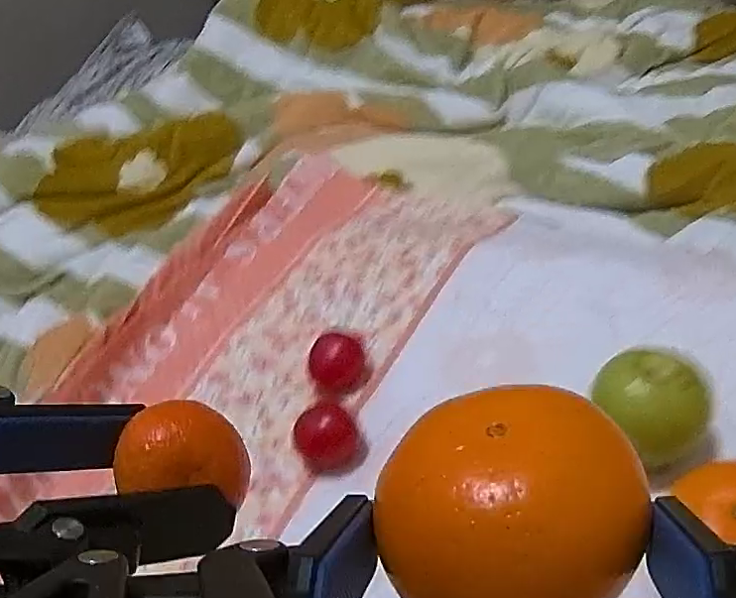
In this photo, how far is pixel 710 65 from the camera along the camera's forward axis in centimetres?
98.3

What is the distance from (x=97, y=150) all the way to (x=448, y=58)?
545 millimetres

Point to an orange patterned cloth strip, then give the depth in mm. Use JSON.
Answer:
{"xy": [318, 281], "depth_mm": 465}

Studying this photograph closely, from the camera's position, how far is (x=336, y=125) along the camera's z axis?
3.299 ft

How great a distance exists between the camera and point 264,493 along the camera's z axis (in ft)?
1.124

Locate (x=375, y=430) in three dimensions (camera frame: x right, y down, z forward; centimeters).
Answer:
(0.3, 6.3, 35.5)

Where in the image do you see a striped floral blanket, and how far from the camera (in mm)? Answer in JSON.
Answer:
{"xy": [596, 122], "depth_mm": 874}

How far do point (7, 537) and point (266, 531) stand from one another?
20.6 cm

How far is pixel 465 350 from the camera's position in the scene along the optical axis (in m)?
0.382

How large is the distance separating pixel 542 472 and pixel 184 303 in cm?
38.9

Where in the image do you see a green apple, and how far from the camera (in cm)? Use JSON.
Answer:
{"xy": [651, 405], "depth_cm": 27.0}

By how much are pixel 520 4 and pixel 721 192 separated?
2.551 ft

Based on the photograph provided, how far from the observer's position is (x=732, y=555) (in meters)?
0.094

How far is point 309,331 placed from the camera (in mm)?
428

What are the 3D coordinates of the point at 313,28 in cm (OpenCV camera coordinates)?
(-9.8, -43.2, 113.5)

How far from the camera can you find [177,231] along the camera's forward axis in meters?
0.961

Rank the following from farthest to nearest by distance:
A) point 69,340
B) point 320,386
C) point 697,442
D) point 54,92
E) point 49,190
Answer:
1. point 54,92
2. point 49,190
3. point 69,340
4. point 320,386
5. point 697,442

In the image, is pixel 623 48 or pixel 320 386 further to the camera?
pixel 623 48

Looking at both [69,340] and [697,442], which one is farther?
[69,340]

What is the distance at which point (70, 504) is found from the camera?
0.484 ft
